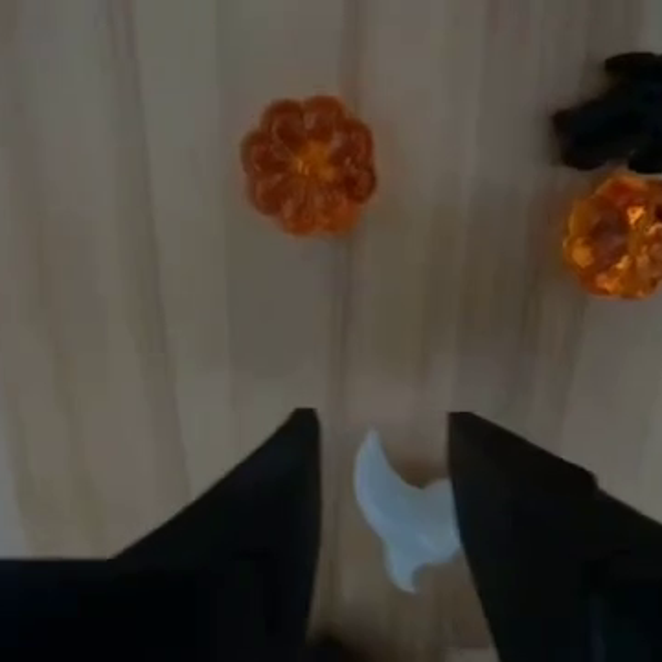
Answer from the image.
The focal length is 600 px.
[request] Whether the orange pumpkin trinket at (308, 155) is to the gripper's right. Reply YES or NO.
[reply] NO
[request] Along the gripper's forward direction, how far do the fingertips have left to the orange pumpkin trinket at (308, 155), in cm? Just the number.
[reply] 0.7
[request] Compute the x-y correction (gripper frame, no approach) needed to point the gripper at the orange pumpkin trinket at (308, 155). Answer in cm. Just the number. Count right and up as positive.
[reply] (-1.7, 5.0)
